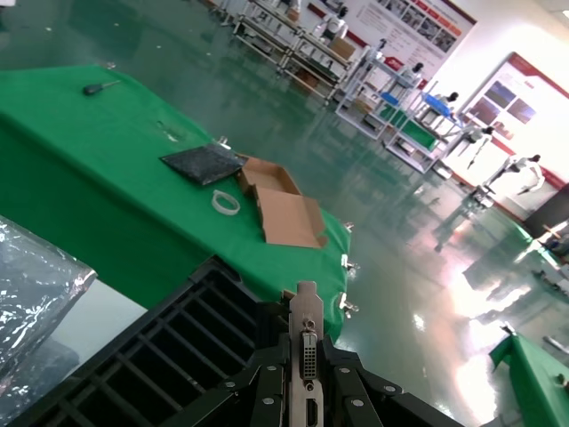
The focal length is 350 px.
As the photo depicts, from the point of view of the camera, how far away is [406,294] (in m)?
2.874

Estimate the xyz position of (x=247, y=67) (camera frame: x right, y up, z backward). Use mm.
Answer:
(-622, 2377, -5558)

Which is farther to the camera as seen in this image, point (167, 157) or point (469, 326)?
point (469, 326)

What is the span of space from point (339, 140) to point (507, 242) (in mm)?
3402

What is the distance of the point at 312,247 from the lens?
1180 mm

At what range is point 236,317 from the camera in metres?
0.594

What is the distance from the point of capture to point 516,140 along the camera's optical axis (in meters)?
6.245

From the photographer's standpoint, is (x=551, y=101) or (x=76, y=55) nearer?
(x=76, y=55)

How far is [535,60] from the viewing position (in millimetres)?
5746

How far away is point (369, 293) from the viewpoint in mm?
2584

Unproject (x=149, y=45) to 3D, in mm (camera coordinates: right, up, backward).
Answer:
(-1535, 1908, -3880)

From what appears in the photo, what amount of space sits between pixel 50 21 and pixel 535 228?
7.865m

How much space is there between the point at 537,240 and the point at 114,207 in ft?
24.461

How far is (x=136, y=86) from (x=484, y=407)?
8.956 ft

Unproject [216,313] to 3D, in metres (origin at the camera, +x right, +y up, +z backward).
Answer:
(-0.115, -0.161, -0.572)

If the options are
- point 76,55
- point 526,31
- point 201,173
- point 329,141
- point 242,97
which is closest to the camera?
point 201,173

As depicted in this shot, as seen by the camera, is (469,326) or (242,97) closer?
(469,326)

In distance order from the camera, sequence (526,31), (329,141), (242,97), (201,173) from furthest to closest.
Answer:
(526,31), (329,141), (242,97), (201,173)

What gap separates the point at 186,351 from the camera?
1.646 ft

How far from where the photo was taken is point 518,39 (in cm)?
566.5

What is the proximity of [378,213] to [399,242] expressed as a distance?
421mm

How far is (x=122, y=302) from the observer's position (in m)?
0.643

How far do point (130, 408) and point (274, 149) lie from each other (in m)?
3.382
